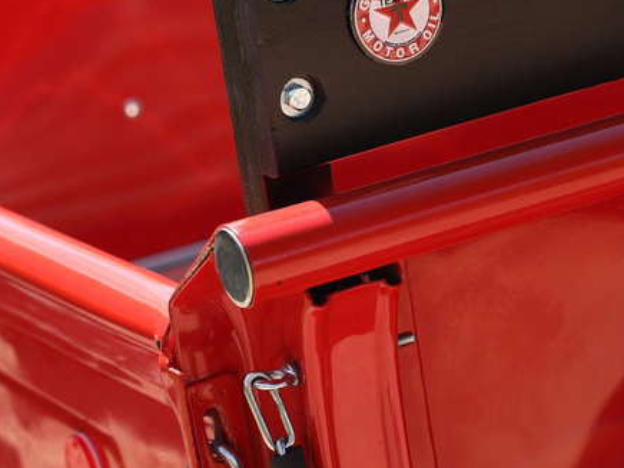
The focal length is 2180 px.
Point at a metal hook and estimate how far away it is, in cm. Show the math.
Position in the image: (272, 390)
Endpoints: (269, 371), (279, 455)
Span in pixels = √((279 − 269)² + (455 − 371)²) = 85 px
Actual span ≈ 4.9 cm
Depth = focal length × actual span / span in pixels = 2180 × 4.9 / 85 = 125.7 cm
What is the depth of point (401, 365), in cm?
128.5
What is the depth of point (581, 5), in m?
1.303
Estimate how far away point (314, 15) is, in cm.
122.5
